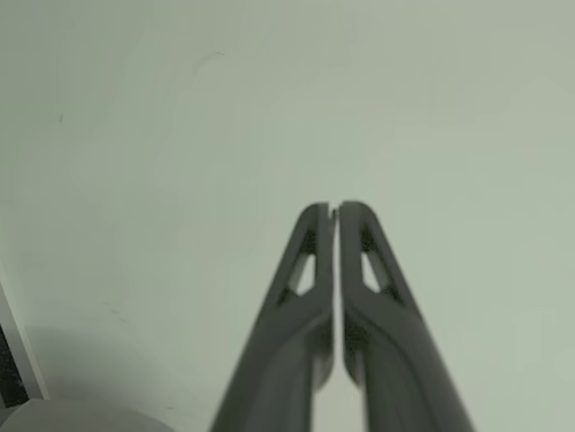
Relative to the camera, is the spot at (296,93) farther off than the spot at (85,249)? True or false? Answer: false
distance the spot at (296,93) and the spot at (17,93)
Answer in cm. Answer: I get 30.9cm.
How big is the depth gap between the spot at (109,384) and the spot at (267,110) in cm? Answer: About 24.8cm.
